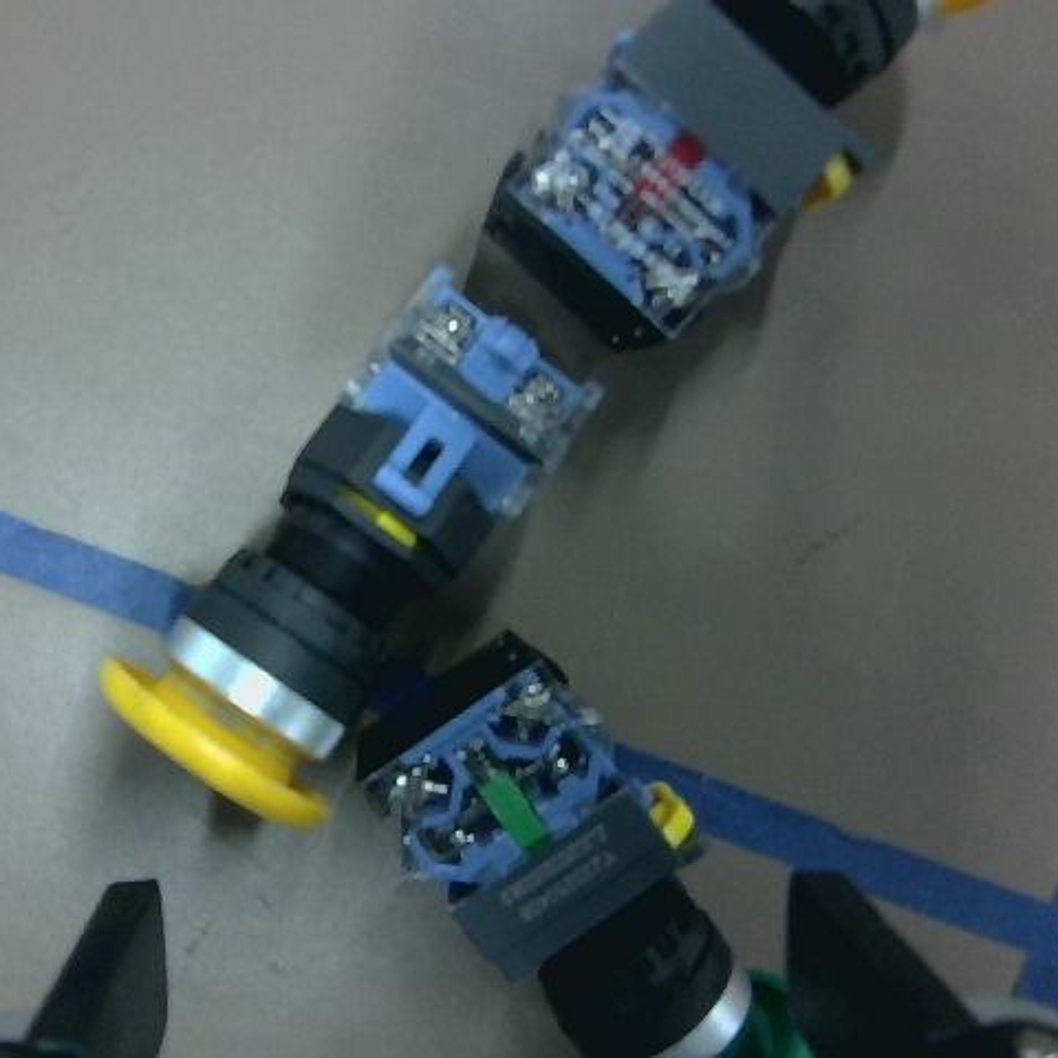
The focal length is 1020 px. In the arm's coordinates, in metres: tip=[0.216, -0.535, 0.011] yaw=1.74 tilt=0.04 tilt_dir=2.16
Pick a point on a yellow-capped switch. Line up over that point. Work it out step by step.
Yellow-capped switch: pixel (336, 596)
Spot straight below the gripper: (466, 898)
Error right in the image ≈ -0.019 m
Error up in the image ≈ 0.051 m
Image right, in the arm's axes = (cos(yaw), sin(yaw)) = (cos(1.74), sin(1.74)) = (-0.168, 0.986)
Image up, in the arm's axes = (-sin(yaw), cos(yaw)) = (-0.986, -0.168)
Move = error right × image right + error up × image up = -0.019 × (-0.168, 0.986) + 0.051 × (-0.986, -0.168) = (-0.047, -0.027) m
Target = tip + move = (0.216, -0.535) + (-0.047, -0.027) = (0.169, -0.562) m
Length of the move = √((-0.047)² + (-0.027)²) = 0.054 m
Lined up before the move (within 0.02 m)? 0.054 ≥ 0.02, so no
